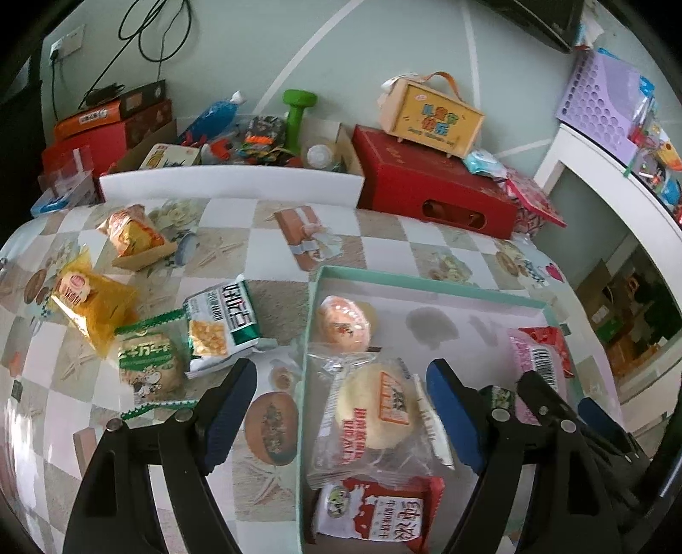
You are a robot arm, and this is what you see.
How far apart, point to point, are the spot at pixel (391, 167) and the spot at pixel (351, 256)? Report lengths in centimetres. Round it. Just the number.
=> 20
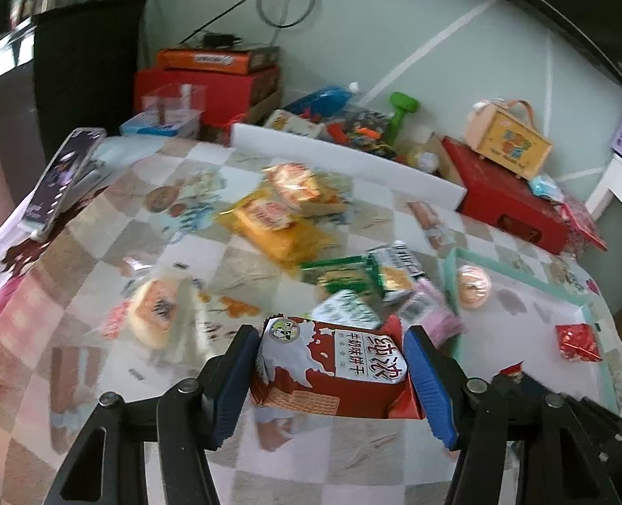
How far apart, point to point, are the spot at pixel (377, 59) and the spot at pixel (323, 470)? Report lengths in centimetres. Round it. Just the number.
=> 76
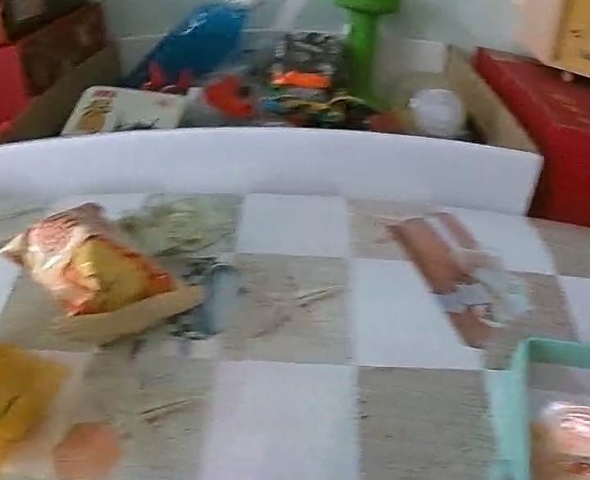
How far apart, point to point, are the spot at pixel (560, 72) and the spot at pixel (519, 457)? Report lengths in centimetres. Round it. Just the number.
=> 51
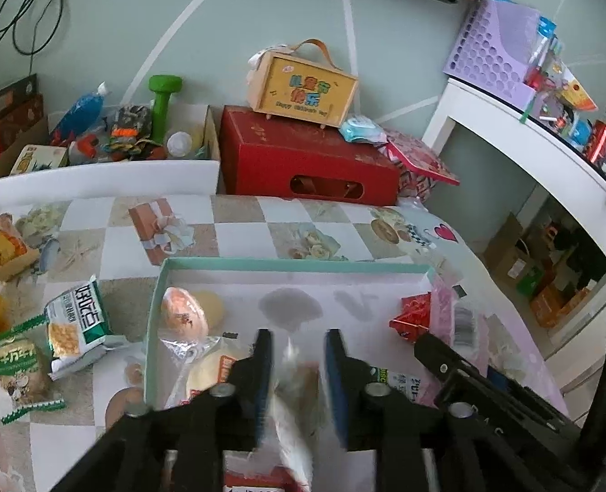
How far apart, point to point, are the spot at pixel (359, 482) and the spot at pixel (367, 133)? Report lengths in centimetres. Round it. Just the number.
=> 60
